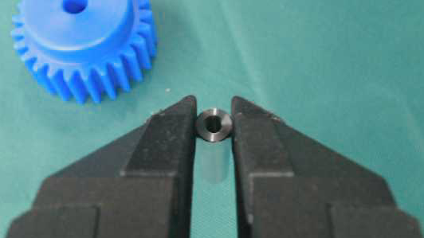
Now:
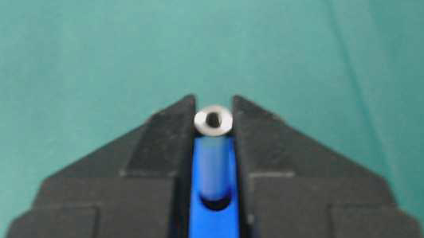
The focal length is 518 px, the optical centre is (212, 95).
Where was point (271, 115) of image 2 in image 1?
on the gripper
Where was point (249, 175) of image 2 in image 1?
on the gripper
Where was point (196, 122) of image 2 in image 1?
moved
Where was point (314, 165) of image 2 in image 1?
on the gripper
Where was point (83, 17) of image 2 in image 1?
out of view
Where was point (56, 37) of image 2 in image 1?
out of view
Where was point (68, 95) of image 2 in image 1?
out of view
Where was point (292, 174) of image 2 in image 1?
on the gripper
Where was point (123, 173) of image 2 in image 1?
on the gripper
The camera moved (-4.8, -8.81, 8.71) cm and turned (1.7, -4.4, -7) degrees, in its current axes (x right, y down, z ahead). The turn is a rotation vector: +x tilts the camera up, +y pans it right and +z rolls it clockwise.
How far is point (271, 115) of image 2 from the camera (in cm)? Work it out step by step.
Match in image 1: it moves with the camera, so can't triangulate
Depth by eye: about 13.3 cm
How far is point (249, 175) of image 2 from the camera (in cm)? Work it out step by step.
Match in image 1: it moves with the camera, so can't triangulate
Depth by eye: about 10.3 cm
